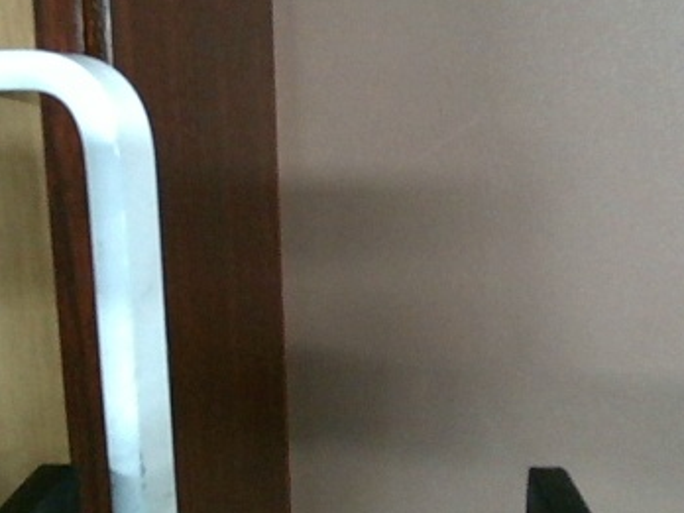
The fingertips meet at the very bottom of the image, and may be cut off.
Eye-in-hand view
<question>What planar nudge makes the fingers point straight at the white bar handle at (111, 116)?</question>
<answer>left by 0.032 m, then up by 0.083 m</answer>
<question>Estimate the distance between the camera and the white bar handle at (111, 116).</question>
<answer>approximately 0.134 m</answer>
